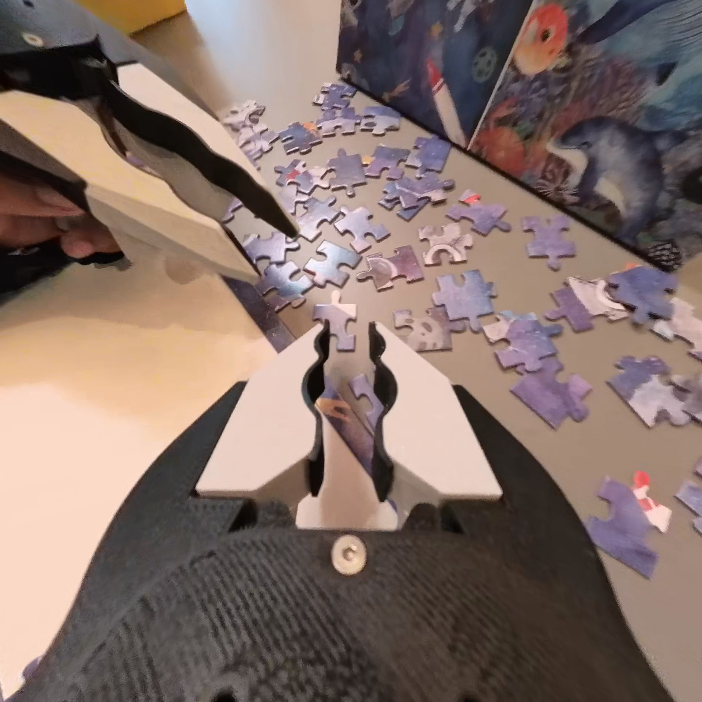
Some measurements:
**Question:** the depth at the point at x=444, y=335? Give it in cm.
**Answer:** 17.2 centimeters

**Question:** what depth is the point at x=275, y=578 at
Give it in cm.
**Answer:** 4.7 centimeters

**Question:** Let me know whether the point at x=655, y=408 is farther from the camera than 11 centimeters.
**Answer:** Yes

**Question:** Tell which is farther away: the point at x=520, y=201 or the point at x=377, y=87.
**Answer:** The point at x=377, y=87

